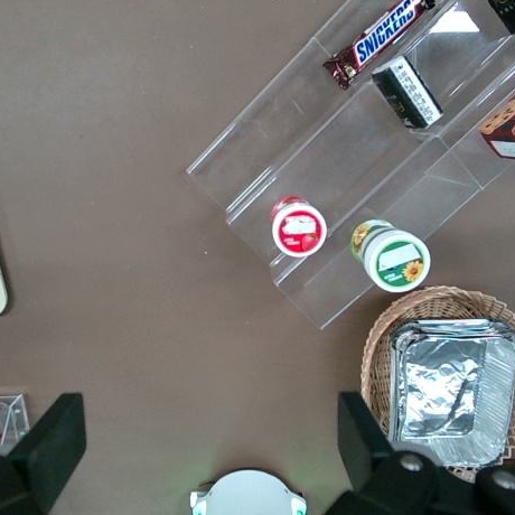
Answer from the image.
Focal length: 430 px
A gripper closing on the small white green-lidded gum canister located at <395, 258> needs an opening of about 5 centimeters.
The depth at the small white green-lidded gum canister located at <395, 258> is 38 centimeters.
